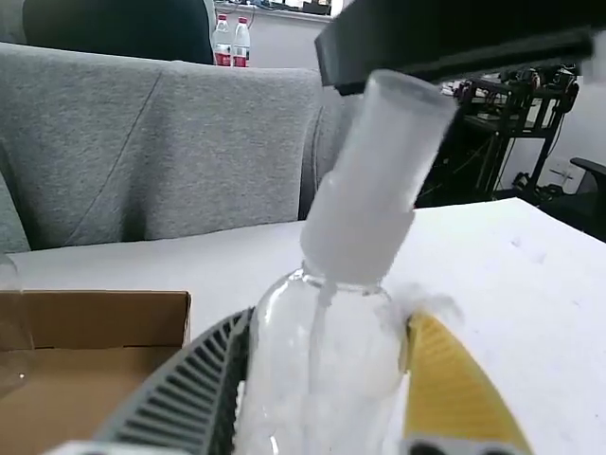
Compared with the grey fabric sofa at (x=142, y=153), the spot at pixel (x=293, y=37) is farther from the lens by 178.2 centimeters.
The distance from the spot at pixel (x=303, y=128) to the grey fabric sofa at (x=142, y=153) is 20.9 centimeters.
Looking at the spot at pixel (x=303, y=128) and the spot at pixel (x=278, y=23), the one further back is the spot at pixel (x=278, y=23).
The camera sees the spot at pixel (x=377, y=164) at a depth of 9.1 centimeters.
The distance of the spot at pixel (x=278, y=23) from the spot at pixel (x=377, y=164) is about 239.4 centimeters.
distance from the spot at pixel (x=43, y=63) to the spot at pixel (x=186, y=222) is roughly 22.9 centimeters
From the viewpoint of this photo, the spot at pixel (x=43, y=63) is 43.1 centimeters away.
The direct distance between the spot at pixel (x=293, y=37) and the spot at pixel (x=74, y=238) works out to 204.6 centimeters.
